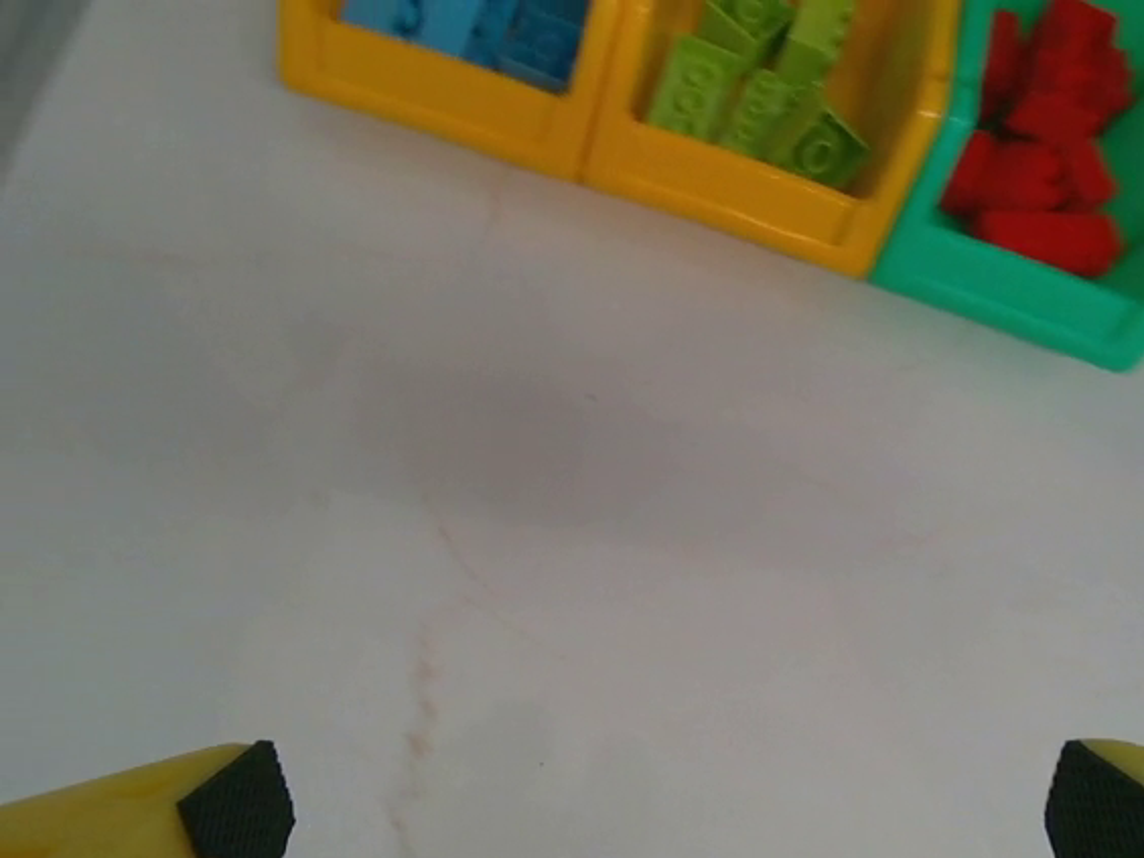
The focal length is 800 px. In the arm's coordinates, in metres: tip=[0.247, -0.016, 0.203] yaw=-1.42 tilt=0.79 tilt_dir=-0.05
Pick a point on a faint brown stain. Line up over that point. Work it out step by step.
Faint brown stain: at (422, 700)
Where the gripper would land: (551, 764)
Error right in the picture ≈ -0.044 m
Error up in the picture ≈ 0.021 m
Picture right, in the arm's axes = (cos(yaw), sin(yaw)) = (cos(-1.42), sin(-1.42)) = (0.150, -0.989)
Picture up, in the arm's axes = (-sin(yaw), cos(yaw)) = (0.989, 0.150)
Move = error right × picture right + error up × picture up = -0.044 × (0.150, -0.989) + 0.021 × (0.989, 0.150) = (0.014, 0.047) m
Target = tip + move = (0.247, -0.016) + (0.014, 0.047) = (0.261, 0.031) m
Length of the move = √(0.014² + 0.047²) = 0.049 m
Already lined up (within 0.02 m)? 0.049 ≥ 0.02, so no
